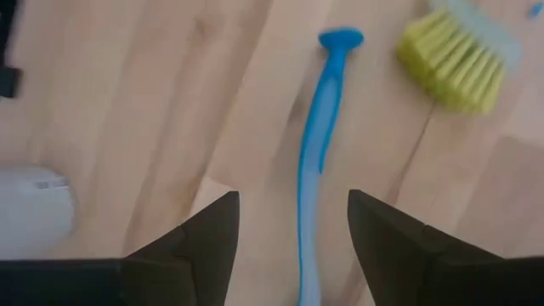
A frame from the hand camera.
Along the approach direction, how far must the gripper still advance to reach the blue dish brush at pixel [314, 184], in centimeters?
Approximately 7.2 centimeters.
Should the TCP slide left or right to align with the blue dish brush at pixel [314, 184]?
Right.
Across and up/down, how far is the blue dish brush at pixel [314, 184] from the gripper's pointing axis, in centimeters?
Right by 1.9 centimeters, down by 2.8 centimeters.
